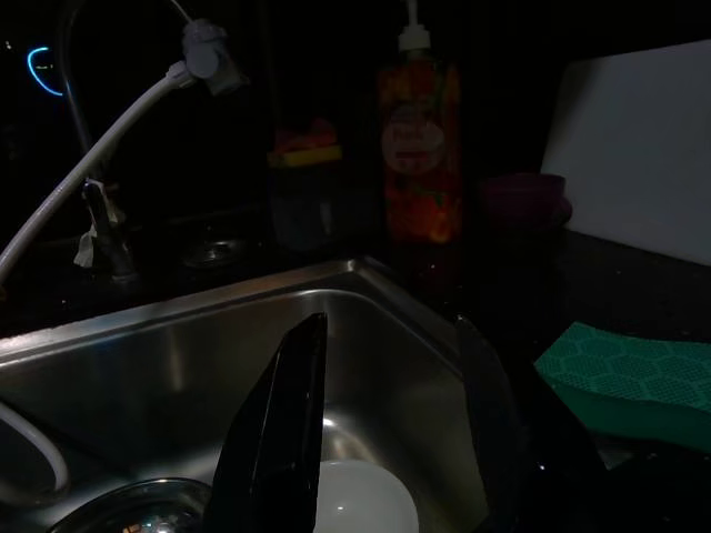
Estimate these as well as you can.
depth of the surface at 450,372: 33.6 centimetres
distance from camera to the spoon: not in the image
